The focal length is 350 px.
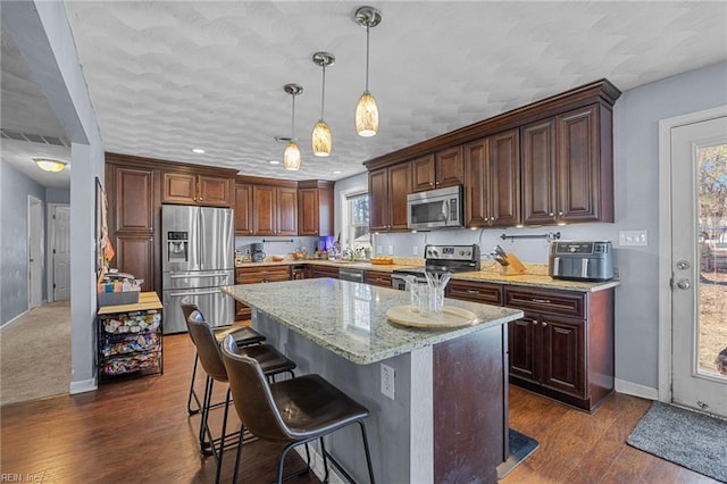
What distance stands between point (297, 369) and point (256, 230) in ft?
13.0

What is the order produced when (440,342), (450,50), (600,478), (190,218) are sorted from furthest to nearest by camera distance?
(190,218), (450,50), (600,478), (440,342)

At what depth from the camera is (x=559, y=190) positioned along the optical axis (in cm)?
287

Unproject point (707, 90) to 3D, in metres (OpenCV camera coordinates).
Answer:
(2.37, -1.04, 2.39)

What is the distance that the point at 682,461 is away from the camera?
6.20ft

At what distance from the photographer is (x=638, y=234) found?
2.69m

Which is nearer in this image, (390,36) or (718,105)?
(390,36)

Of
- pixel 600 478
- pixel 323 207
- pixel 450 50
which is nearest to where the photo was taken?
pixel 600 478

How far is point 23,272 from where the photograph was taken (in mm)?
5738

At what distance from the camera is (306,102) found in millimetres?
2896

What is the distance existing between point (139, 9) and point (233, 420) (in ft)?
8.18

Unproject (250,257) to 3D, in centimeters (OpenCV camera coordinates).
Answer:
(-195, 26, 598)

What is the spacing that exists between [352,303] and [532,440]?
4.56 feet

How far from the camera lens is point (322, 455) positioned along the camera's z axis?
186 centimetres

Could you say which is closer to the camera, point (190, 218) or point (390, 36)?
point (390, 36)

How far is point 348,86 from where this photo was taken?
2.62 m

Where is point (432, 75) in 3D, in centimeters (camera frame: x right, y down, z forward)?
(49, -118, 246)

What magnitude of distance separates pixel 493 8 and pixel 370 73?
34.9 inches

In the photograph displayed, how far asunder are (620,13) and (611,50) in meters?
0.41

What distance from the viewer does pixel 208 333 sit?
5.31 ft

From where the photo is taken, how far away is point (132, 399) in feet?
9.04

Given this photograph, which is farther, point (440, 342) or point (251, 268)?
point (251, 268)

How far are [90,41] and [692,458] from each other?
13.5ft
